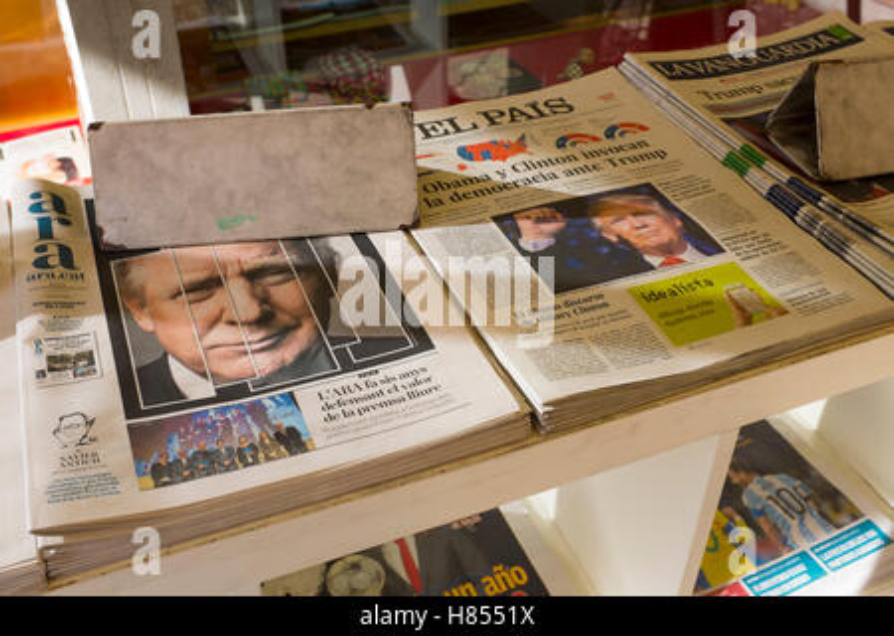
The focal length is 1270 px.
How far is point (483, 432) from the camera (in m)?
0.701
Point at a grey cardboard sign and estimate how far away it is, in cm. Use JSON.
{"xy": [255, 175], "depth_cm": 77.3}
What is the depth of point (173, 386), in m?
0.707
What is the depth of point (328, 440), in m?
0.685
